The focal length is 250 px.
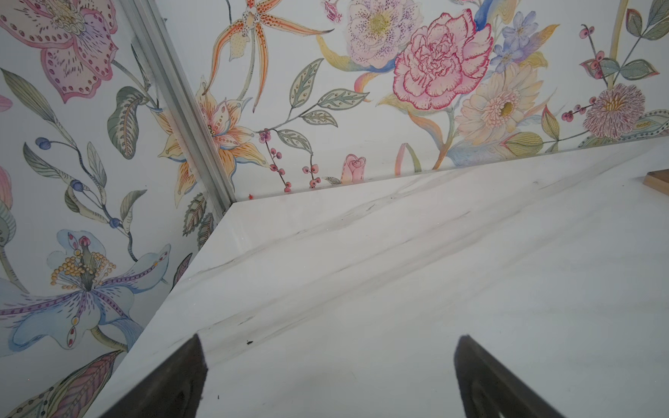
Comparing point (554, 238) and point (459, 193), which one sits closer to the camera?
point (554, 238)

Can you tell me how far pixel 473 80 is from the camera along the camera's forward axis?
433 millimetres

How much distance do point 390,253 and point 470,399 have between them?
226mm

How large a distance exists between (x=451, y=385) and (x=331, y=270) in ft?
0.511

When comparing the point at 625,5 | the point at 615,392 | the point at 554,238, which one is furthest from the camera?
the point at 625,5

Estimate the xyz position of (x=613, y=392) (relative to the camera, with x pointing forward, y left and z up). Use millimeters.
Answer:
(169, -181, -111)

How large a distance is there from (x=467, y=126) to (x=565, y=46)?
0.559 ft

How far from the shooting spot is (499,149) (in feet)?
1.568

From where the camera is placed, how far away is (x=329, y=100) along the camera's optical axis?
0.456m

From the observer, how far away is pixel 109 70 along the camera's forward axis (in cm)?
33.8

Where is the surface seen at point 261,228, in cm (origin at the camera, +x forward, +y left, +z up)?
(41.0, 11.8, -2.9)

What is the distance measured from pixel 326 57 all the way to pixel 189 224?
1.190 ft

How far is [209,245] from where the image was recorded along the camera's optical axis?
0.397m

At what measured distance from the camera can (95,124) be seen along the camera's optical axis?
0.314 metres

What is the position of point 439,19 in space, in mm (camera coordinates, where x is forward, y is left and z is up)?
(396, -163, 275)

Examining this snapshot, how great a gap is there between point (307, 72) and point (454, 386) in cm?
44.0

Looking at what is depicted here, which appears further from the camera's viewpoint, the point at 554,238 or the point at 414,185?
the point at 414,185

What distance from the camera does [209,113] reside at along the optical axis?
470 millimetres

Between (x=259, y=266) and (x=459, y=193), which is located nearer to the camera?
(x=259, y=266)

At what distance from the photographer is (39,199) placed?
0.830ft

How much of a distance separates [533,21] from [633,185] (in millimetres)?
259

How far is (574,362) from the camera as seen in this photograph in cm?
18.5

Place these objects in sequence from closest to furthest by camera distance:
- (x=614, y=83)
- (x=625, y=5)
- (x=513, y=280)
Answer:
(x=513, y=280)
(x=625, y=5)
(x=614, y=83)
